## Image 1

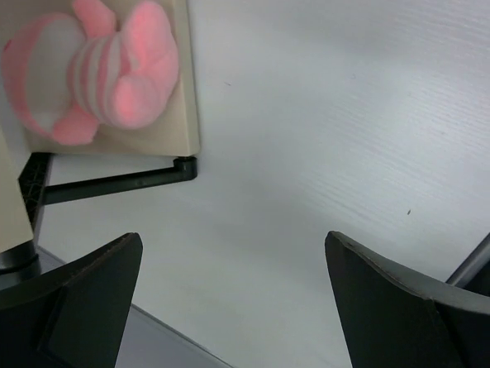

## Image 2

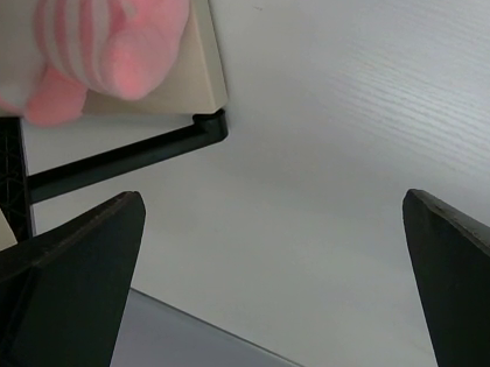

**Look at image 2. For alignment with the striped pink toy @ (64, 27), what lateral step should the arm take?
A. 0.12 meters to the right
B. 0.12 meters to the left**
B. 0.12 meters to the left

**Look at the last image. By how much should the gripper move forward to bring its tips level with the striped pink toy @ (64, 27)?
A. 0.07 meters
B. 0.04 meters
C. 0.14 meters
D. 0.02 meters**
C. 0.14 meters

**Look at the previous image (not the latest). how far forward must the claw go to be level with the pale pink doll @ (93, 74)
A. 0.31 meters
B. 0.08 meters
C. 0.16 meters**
C. 0.16 meters

